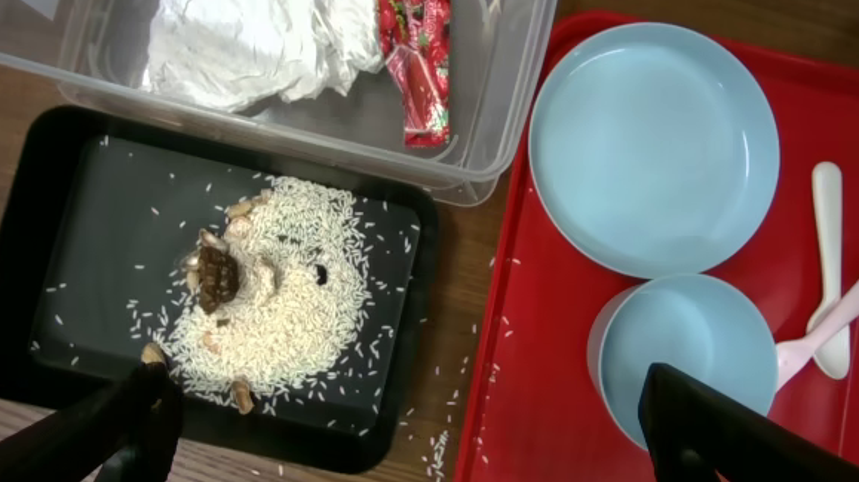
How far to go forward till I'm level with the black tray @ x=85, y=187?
24.1 centimetres
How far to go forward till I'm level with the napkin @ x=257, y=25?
28.4 centimetres
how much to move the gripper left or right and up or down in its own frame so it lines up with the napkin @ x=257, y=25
left 10.7 centimetres and up 4.7 centimetres
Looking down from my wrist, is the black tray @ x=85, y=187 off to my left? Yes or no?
yes
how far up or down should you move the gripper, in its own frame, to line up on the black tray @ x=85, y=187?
down 5.6 centimetres
